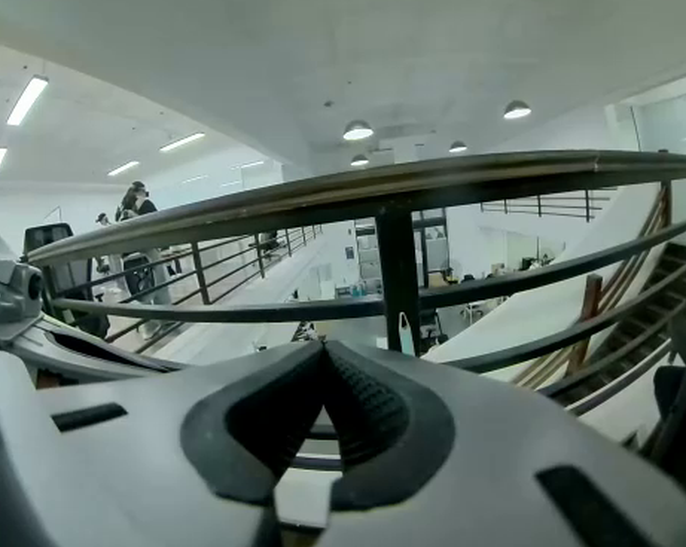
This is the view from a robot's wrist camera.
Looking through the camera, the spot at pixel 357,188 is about 0.33 m away.
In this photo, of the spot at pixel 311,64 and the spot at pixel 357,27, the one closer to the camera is the spot at pixel 357,27.
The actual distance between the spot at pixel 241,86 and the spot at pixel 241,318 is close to 3.18 m.
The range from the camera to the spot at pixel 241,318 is 0.44 m.
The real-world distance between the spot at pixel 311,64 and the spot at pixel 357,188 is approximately 3.76 m.
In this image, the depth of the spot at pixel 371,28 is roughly 1.95 m.
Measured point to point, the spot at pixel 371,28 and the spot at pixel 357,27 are 0.19 m apart.
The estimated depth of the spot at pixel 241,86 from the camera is 2.12 m.
